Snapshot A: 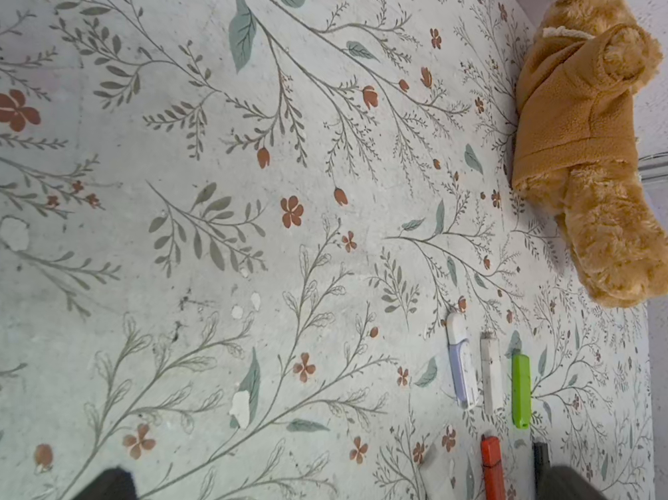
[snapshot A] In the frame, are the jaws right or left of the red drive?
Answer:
left
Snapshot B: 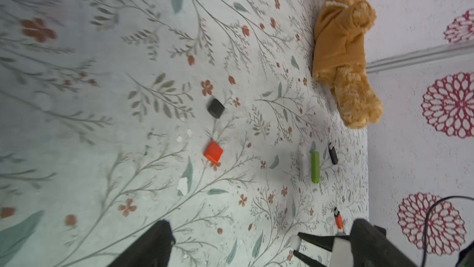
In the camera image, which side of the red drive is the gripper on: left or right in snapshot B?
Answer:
left
